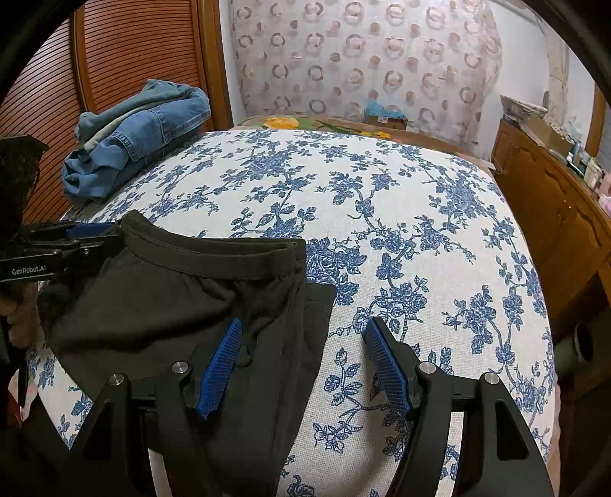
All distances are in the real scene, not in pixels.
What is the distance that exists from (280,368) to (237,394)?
0.025m

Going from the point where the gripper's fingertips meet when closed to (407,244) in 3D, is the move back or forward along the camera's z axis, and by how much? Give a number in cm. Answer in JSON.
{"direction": "forward", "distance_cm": 4.5}

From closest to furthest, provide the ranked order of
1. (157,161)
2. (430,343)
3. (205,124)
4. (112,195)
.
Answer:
(430,343)
(112,195)
(157,161)
(205,124)

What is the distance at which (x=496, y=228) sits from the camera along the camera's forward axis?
7.37 inches

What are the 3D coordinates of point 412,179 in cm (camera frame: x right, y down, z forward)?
(12.6, -9.6, 24.1)

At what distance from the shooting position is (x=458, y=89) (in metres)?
1.167

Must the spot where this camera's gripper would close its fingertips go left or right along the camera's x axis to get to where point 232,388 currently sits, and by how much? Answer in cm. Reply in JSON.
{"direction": "left", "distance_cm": 3.4}

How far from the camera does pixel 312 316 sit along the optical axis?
0.128 metres

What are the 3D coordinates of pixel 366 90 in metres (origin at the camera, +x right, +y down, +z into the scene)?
(0.512, -1.383, 1.491)

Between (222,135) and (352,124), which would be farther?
(352,124)

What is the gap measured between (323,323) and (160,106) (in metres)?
0.398

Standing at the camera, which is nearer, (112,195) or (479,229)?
(479,229)

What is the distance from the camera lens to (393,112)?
1495mm

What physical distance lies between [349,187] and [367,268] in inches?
4.07

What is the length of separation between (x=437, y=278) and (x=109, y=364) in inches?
8.87

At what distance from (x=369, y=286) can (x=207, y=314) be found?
0.329 ft

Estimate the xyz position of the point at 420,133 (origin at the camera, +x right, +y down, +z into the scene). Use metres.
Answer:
(0.977, -1.068, 1.585)

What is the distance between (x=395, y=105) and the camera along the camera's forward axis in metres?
1.503

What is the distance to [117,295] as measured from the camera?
0.126 meters

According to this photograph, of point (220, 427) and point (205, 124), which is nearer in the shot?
point (220, 427)

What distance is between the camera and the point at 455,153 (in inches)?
39.07

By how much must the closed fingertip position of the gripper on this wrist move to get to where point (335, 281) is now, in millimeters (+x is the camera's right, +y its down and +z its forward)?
(20, -24, 24)

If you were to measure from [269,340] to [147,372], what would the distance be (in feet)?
0.240

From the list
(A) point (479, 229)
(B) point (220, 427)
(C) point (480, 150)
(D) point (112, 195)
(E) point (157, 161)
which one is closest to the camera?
(B) point (220, 427)

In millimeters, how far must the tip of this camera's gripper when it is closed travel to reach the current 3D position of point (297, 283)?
26

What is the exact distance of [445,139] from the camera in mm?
1512

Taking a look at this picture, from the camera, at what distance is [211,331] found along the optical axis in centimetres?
12.2
